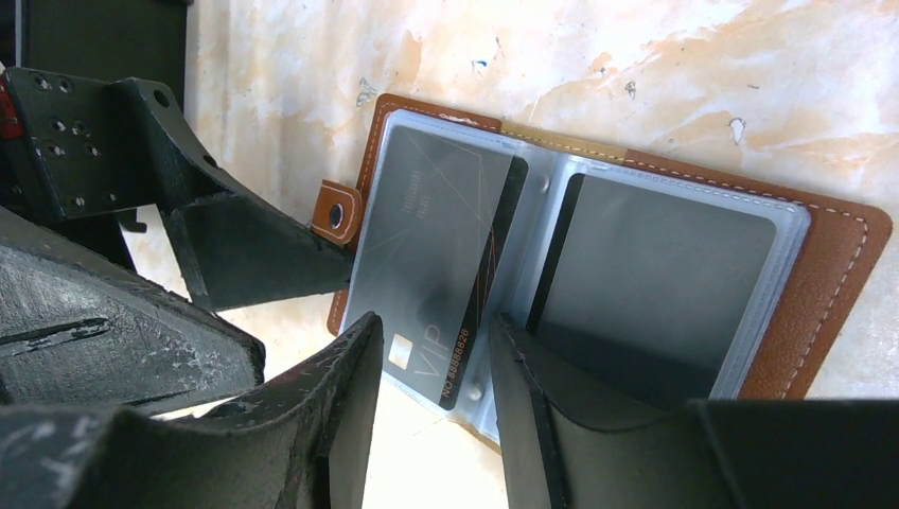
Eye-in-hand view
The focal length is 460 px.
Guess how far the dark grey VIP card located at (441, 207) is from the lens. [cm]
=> 15.4 centimeters
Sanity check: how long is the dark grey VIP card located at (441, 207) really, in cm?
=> 8.6 centimeters
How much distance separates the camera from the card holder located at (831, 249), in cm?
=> 10.3 centimeters
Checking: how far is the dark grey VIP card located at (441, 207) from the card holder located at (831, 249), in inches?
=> 4.1 inches
